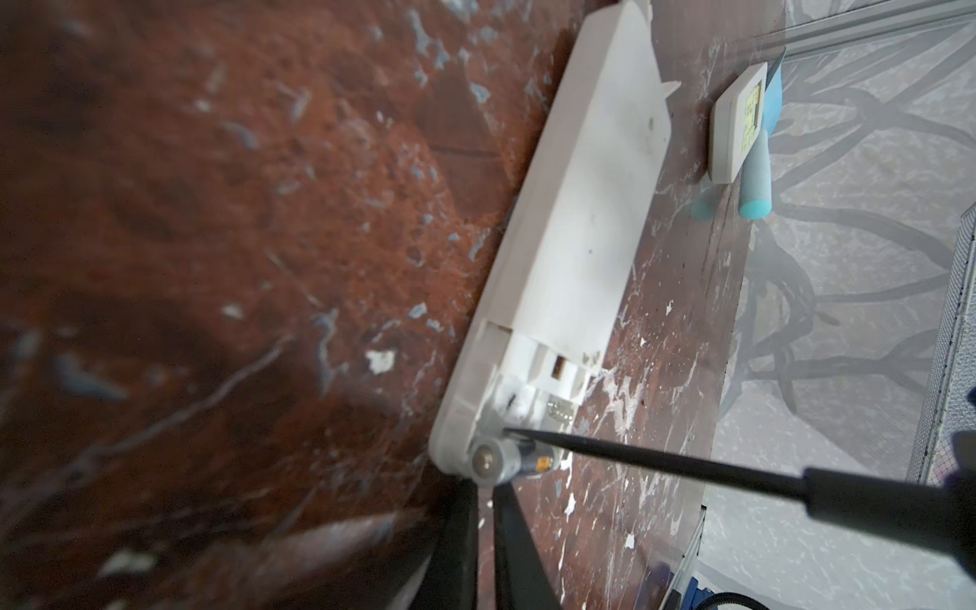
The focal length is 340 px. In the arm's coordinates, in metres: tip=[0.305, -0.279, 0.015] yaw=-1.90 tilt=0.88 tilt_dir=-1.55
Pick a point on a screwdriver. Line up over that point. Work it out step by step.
Screwdriver: pixel (659, 463)
Spot straight below the gripper: (467, 491)
Gap right in the picture ≈ 0.018 m
Gap up in the picture ≈ 0.020 m
Picture right, in the arm's axes = (cos(yaw), sin(yaw)) = (cos(-1.90), sin(-1.90)) = (-0.323, -0.946)
Picture up, in the arm's axes = (-sin(yaw), cos(yaw)) = (0.946, -0.323)
Move = gap right × picture right + gap up × picture up = 0.018 × (-0.323, -0.946) + 0.020 × (0.946, -0.323) = (0.013, -0.023) m
Target = tip + move = (0.305, -0.279) + (0.013, -0.023) = (0.318, -0.302) m
Distance to move = √(0.013² + (-0.023)²) = 0.026 m
Already lined up (within 0.02 m)? 0.026 ≥ 0.02, so no
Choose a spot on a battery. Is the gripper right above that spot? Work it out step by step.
Battery: pixel (507, 456)
Spot straight below the gripper: (467, 491)
Gap right in the picture ≈ -0.005 m (measured in the arm's xy plane; from this camera angle, the point appears right of the landing spot)
Gap up in the picture ≈ 0.021 m
Picture right, in the arm's axes = (cos(yaw), sin(yaw)) = (cos(-1.90), sin(-1.90)) = (-0.323, -0.946)
Picture up, in the arm's axes = (-sin(yaw), cos(yaw)) = (0.946, -0.323)
Move = gap right × picture right + gap up × picture up = -0.005 × (-0.323, -0.946) + 0.021 × (0.946, -0.323) = (0.021, -0.002) m
Target = tip + move = (0.305, -0.279) + (0.021, -0.002) = (0.326, -0.281) m
Distance to move = √(0.021² + (-0.002)²) = 0.021 m
Lined up (within 0.02 m)? 0.021 ≥ 0.02, so no
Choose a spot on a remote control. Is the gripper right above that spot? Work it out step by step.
Remote control: pixel (580, 212)
Spot straight below the gripper: (467, 491)
Gap right in the picture ≈ 0.025 m
Gap up in the picture ≈ 0.073 m
Picture right, in the arm's axes = (cos(yaw), sin(yaw)) = (cos(-1.90), sin(-1.90)) = (-0.323, -0.946)
Picture up, in the arm's axes = (-sin(yaw), cos(yaw)) = (0.946, -0.323)
Move = gap right × picture right + gap up × picture up = 0.025 × (-0.323, -0.946) + 0.073 × (0.946, -0.323) = (0.061, -0.047) m
Target = tip + move = (0.305, -0.279) + (0.061, -0.047) = (0.366, -0.326) m
Distance to move = √(0.061² + (-0.047)²) = 0.077 m
Lined up (within 0.02 m)? 0.077 ≥ 0.02, so no
